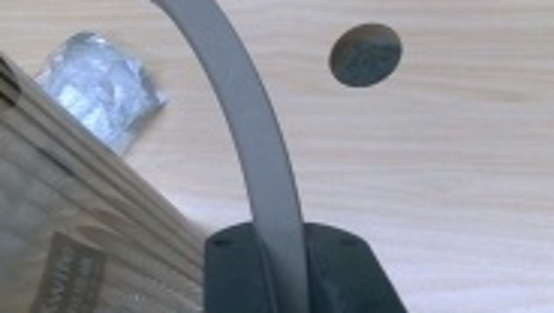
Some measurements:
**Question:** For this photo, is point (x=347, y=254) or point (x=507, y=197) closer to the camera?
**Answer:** point (x=347, y=254)

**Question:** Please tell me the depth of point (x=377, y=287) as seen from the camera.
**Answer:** 8.6 cm

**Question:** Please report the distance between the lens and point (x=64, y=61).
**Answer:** 54.4 cm

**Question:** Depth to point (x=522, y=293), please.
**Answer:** 36.5 cm

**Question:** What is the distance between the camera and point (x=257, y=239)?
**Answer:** 9.9 cm

